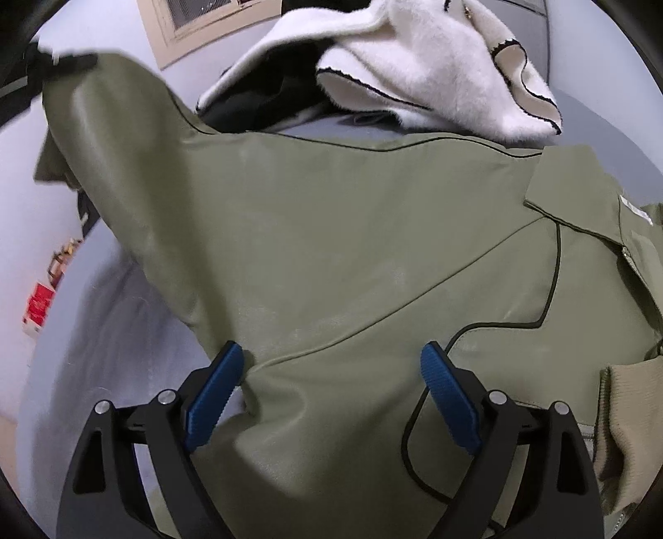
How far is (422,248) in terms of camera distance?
0.126 meters

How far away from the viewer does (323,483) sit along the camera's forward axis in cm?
6.7

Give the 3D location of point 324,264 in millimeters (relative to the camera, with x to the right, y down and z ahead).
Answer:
(-3, -6, 129)

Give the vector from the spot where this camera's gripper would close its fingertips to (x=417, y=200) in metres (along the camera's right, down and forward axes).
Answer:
(0.053, -0.084, 0.017)

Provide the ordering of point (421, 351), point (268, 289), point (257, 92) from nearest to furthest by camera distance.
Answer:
point (421, 351)
point (268, 289)
point (257, 92)

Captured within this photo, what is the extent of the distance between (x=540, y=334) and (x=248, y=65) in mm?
386

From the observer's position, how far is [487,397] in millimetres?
61

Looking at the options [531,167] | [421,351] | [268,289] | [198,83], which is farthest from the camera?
[198,83]

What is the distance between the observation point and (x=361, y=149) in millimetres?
185

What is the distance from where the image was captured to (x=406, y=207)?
14.5 cm

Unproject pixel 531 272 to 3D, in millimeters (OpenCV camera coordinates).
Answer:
(109, -2, 105)

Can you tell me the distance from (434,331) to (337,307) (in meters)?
0.044

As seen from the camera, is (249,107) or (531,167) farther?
(249,107)

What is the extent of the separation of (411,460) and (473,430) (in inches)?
1.10

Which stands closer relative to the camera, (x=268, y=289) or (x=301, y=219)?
(x=268, y=289)

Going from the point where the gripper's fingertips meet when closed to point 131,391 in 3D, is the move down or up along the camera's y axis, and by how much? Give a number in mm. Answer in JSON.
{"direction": "down", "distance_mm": 33}

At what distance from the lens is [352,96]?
22.8 centimetres

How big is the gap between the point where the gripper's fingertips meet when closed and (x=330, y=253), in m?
0.049

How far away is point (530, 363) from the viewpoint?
0.081m

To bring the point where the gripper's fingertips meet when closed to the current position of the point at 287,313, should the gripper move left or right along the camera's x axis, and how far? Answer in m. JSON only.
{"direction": "left", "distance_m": 0.020}

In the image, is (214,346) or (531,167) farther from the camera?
(531,167)

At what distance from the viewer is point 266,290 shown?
124mm

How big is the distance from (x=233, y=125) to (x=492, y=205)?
30.2 cm

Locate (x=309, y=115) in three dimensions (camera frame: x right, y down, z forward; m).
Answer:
(-0.027, -0.220, 0.300)

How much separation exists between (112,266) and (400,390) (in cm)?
26.8

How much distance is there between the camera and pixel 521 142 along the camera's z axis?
0.182 metres

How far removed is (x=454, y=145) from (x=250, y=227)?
171 mm
